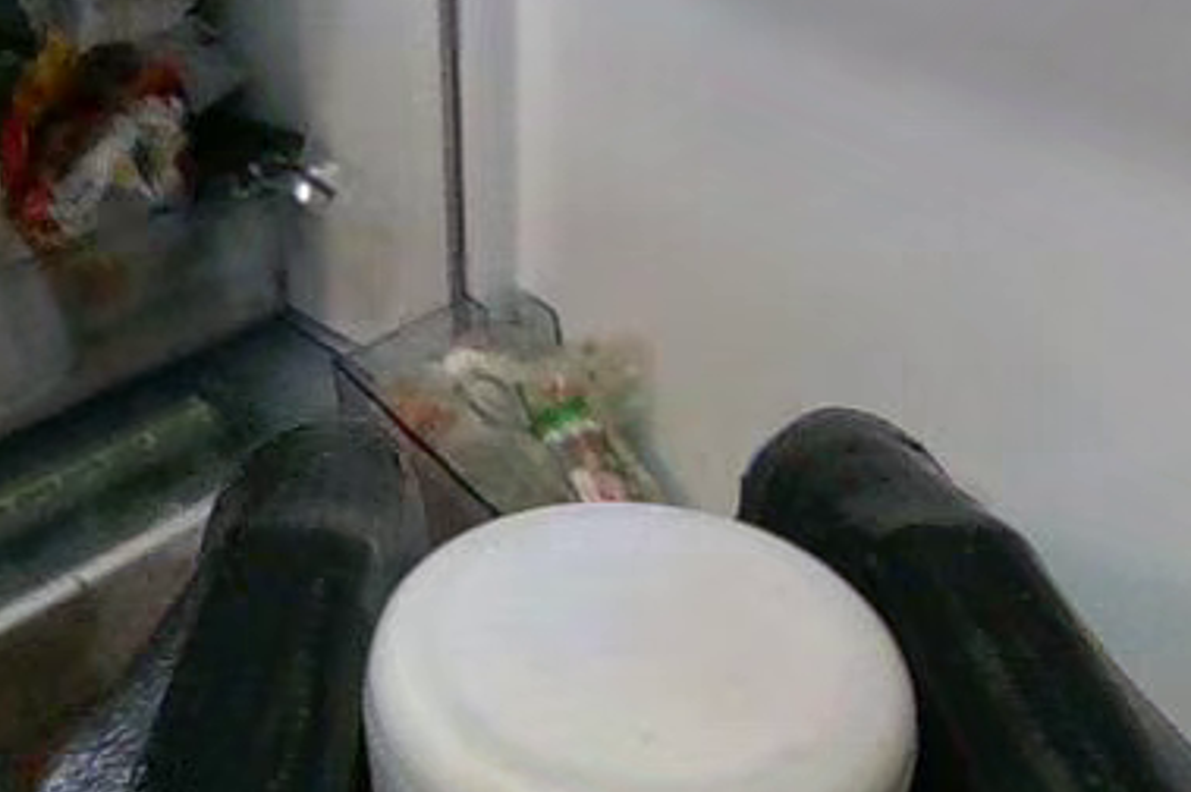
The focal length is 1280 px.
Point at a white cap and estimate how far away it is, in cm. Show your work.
Position in the image: (642, 740)
Edge pixels: (375, 781), (906, 781)
Apparent size = 906 - 375 = 531 px
Actual size: about 2.6 cm
Depth = focal length * actual size / apparent size = 1280 * 2.6 / 531 = 6.3 cm
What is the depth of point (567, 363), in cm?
59.3
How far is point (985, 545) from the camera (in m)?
0.07
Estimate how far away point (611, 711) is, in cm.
6.3
